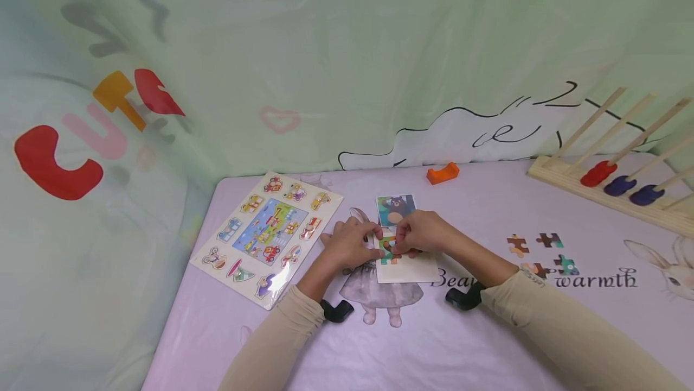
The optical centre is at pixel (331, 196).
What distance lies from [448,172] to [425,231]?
0.721ft

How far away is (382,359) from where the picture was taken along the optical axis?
0.405 meters

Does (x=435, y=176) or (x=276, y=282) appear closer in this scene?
(x=276, y=282)

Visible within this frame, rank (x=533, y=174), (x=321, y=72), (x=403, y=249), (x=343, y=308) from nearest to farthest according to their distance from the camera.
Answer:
1. (x=321, y=72)
2. (x=343, y=308)
3. (x=403, y=249)
4. (x=533, y=174)

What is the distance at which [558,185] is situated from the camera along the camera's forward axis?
0.530 metres

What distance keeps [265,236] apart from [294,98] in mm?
317

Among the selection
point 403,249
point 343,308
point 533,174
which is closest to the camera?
point 343,308

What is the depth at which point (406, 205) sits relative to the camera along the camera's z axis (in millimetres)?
562

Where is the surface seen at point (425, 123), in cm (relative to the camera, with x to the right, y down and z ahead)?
(17.5, -15.1, 48.2)

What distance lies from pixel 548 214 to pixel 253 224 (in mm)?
605

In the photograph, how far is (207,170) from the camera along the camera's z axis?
2.081 ft

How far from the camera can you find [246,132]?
544mm

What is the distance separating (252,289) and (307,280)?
0.161 meters

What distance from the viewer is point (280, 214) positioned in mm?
593

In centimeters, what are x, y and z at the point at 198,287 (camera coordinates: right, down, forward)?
(-26.8, 20.3, 52.4)

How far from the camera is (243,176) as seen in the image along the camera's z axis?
689mm

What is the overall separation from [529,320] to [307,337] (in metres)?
0.298

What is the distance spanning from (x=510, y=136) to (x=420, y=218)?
0.889ft

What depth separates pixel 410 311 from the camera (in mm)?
441

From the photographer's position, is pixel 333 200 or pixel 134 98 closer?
pixel 134 98

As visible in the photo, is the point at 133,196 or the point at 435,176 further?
the point at 435,176

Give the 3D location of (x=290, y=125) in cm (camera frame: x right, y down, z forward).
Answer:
(-8.1, -15.5, 51.4)

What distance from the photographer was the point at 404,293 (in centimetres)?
45.8
